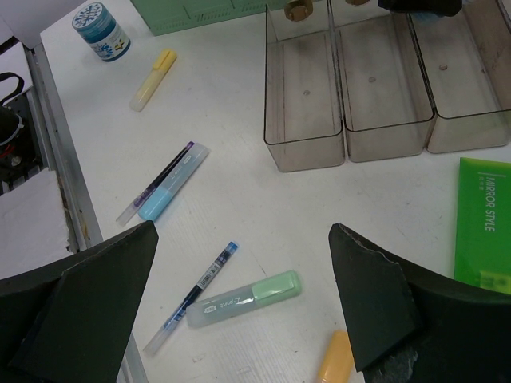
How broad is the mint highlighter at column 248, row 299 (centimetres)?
about 2.4 cm
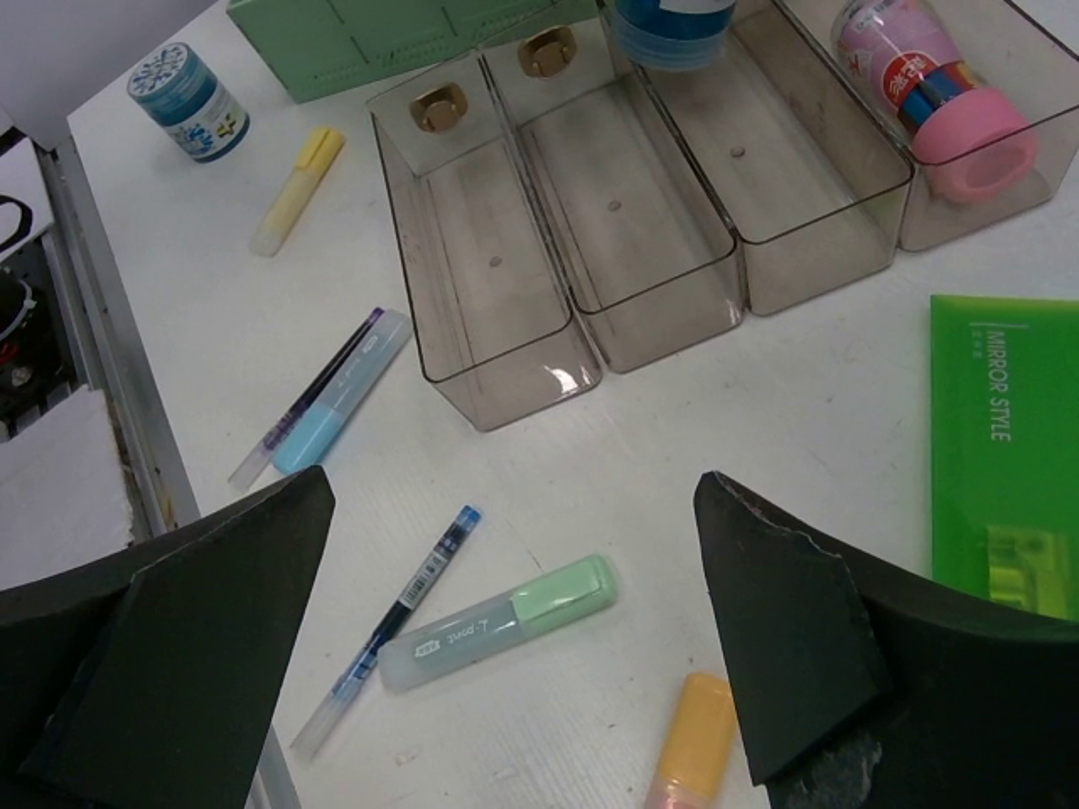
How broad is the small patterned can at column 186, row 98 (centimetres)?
about 6.2 cm
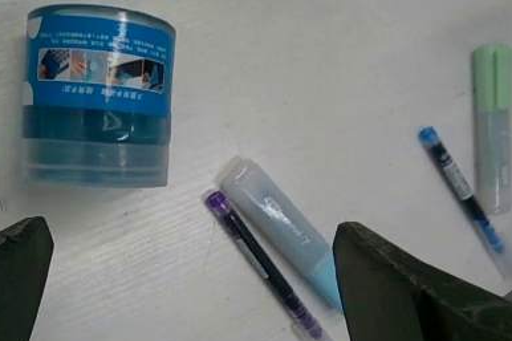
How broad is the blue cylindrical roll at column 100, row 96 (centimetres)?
about 6.1 cm
